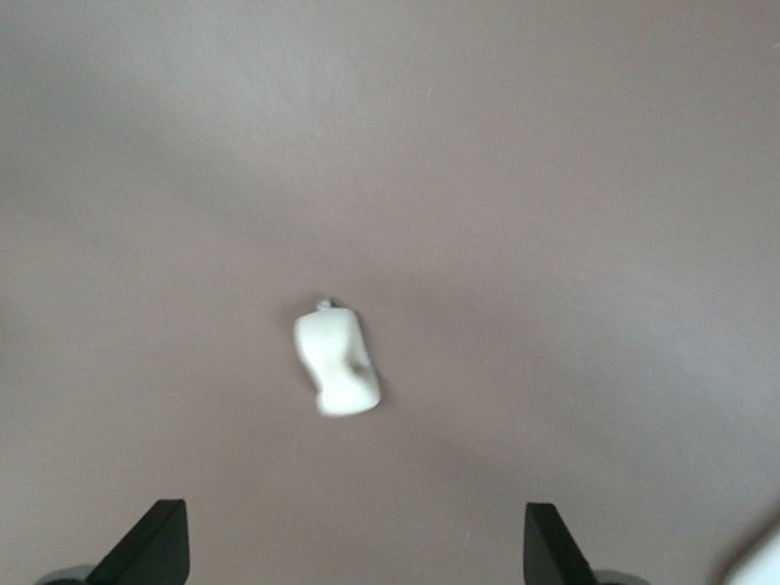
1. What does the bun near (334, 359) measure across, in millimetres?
About 39 millimetres across.
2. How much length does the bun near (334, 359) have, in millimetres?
I make the bun near (334, 359) about 70 millimetres.
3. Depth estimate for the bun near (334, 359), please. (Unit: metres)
0.34 metres from the camera.
